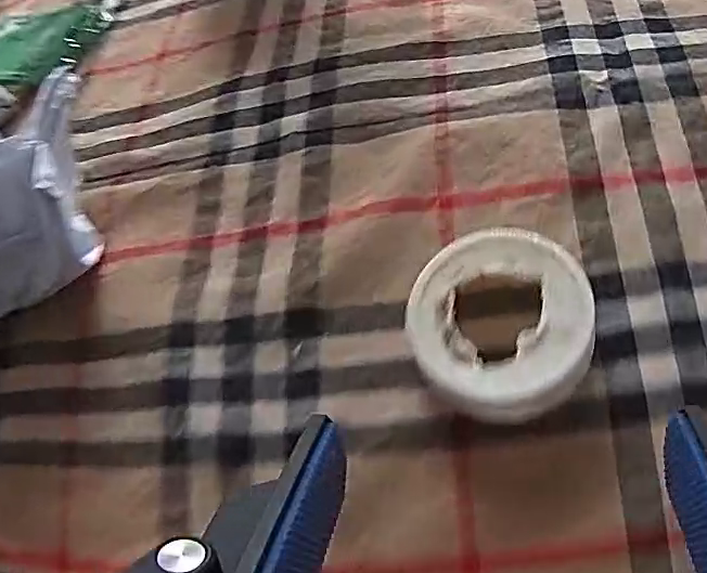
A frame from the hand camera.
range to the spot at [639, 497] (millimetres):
118
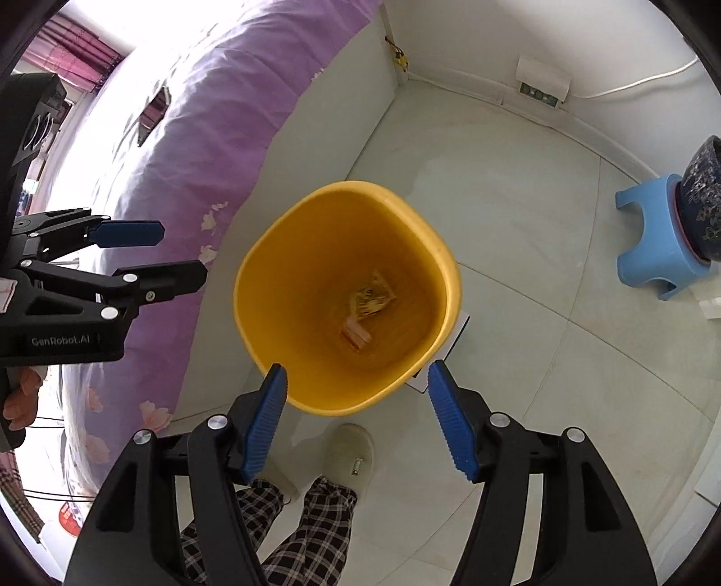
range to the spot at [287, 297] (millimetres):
389
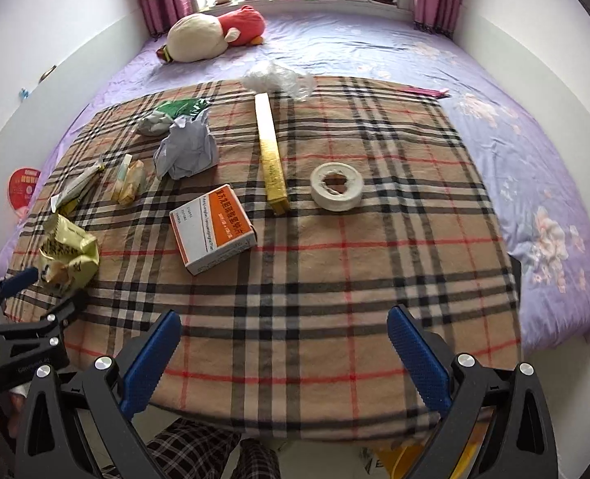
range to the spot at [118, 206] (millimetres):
198
